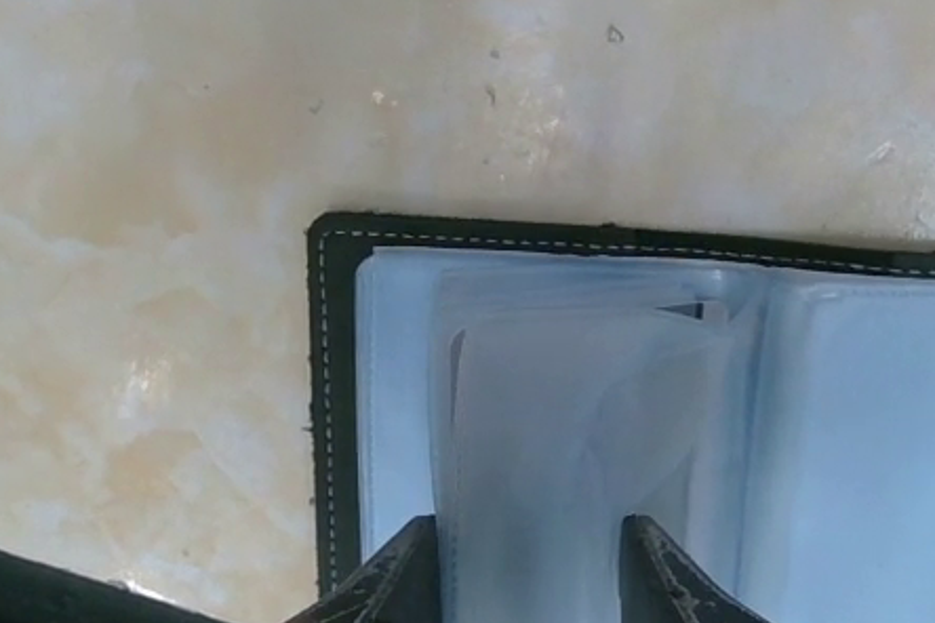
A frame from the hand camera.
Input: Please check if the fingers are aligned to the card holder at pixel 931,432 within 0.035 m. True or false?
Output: False.
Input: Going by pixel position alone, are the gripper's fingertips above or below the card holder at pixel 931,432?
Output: Below.
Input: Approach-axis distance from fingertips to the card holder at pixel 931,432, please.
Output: Around 0.8 in.
